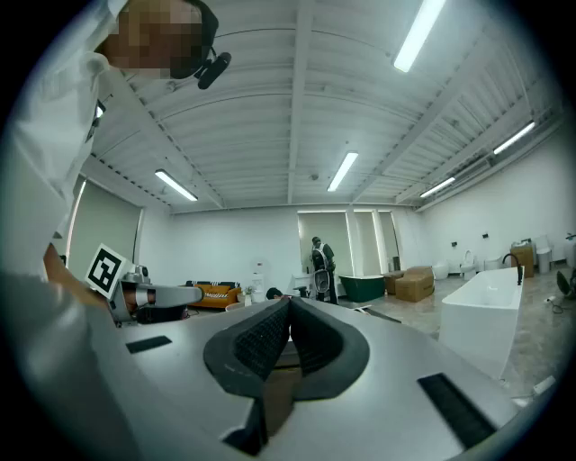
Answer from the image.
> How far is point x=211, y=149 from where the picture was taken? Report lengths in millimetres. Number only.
1836
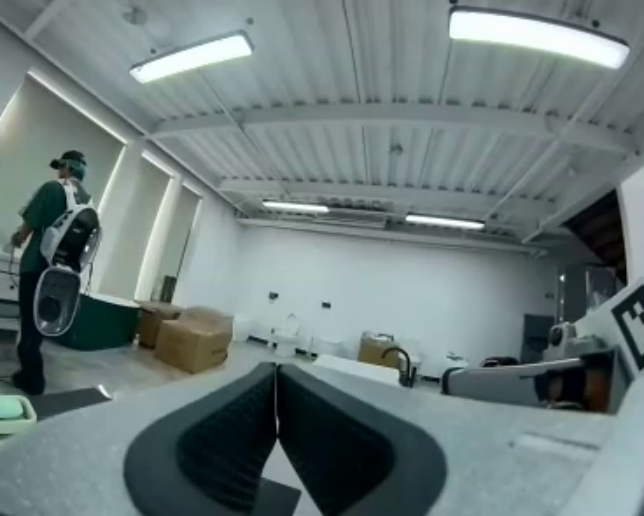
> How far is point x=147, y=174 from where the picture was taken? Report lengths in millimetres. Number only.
3184
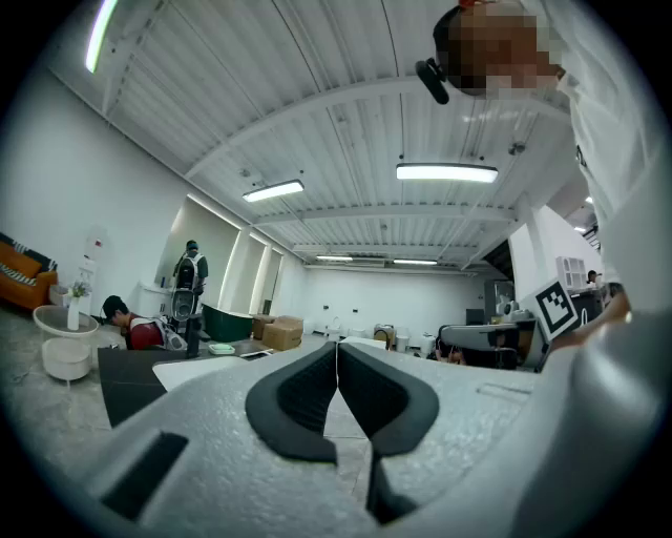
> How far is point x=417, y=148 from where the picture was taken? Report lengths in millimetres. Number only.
1528
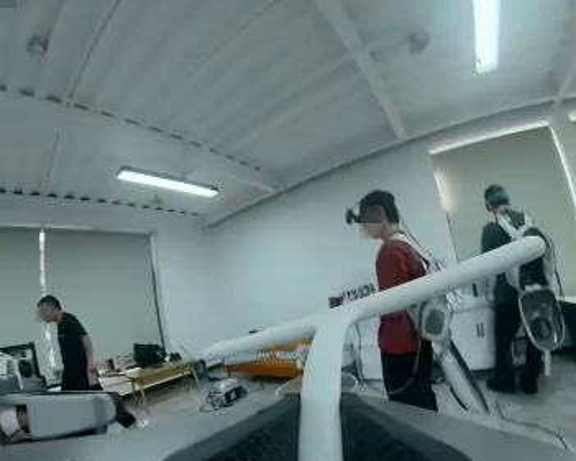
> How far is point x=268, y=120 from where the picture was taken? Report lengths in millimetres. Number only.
2550
